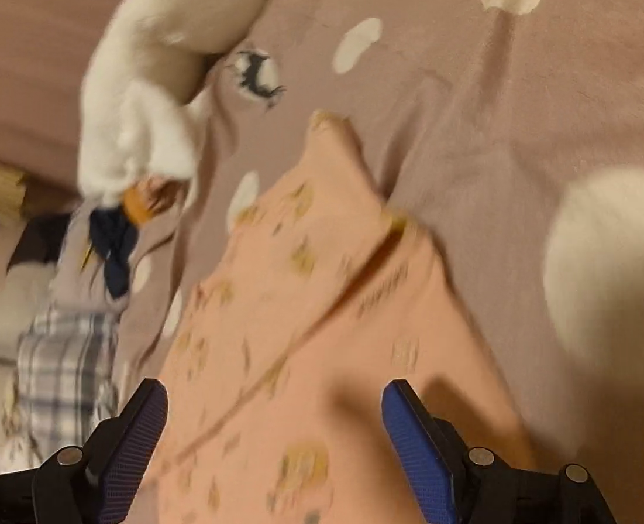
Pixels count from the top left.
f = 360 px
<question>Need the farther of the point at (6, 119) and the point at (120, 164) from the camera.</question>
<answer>the point at (6, 119)</answer>
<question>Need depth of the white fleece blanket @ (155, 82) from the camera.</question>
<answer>approx. 413 millimetres</answer>
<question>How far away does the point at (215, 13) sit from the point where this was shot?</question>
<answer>approx. 364 millimetres</answer>
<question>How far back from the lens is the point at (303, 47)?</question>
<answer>approx. 353 millimetres</answer>
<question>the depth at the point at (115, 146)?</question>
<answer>approx. 498 millimetres</answer>
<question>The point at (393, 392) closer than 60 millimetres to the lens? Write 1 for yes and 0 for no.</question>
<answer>0</answer>
